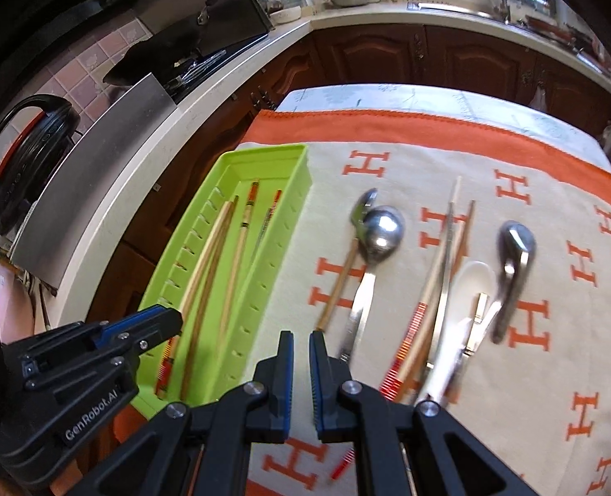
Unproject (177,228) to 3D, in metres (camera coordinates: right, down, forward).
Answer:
(-0.136, -0.023, 0.245)

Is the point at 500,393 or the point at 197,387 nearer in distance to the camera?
the point at 500,393

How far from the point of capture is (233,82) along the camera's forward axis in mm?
386

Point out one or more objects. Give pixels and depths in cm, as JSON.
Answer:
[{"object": "orange-bordered cloth", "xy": [465, 178], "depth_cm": 22.9}]

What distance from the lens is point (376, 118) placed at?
31.7cm

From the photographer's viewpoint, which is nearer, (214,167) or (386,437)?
(386,437)

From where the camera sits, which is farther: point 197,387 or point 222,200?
point 222,200

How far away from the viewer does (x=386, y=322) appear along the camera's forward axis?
0.184 m

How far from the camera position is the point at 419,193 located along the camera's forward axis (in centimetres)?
23.5

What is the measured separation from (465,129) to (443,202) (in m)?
0.150

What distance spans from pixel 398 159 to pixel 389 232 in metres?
0.109

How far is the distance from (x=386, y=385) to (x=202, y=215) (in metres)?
0.253

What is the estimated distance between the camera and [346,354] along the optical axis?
178 mm

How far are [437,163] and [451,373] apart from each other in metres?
0.219

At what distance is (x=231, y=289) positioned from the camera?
23.7cm

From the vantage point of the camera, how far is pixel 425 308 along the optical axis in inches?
6.99

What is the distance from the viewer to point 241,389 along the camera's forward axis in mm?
74

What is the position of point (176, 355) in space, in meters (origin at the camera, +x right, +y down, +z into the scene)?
(-0.133, 0.107, 0.217)
